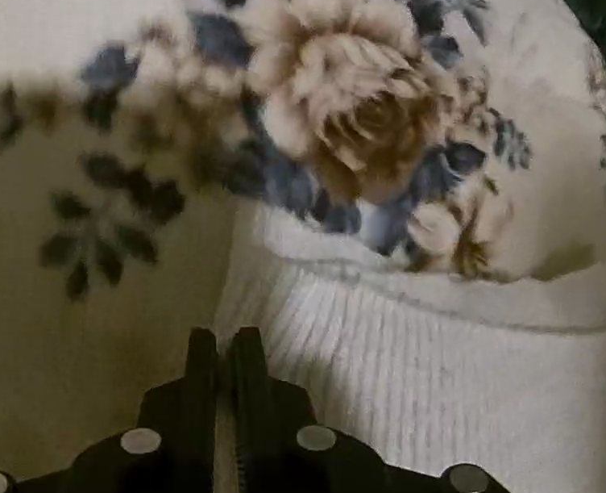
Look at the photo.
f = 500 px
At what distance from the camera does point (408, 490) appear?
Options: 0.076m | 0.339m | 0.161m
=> 0.076m
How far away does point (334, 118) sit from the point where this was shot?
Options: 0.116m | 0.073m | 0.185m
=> 0.185m
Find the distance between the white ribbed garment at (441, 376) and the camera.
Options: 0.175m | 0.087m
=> 0.175m
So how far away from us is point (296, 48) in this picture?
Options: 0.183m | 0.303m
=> 0.183m
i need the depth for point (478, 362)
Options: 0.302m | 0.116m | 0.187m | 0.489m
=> 0.187m
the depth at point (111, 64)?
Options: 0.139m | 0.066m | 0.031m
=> 0.139m
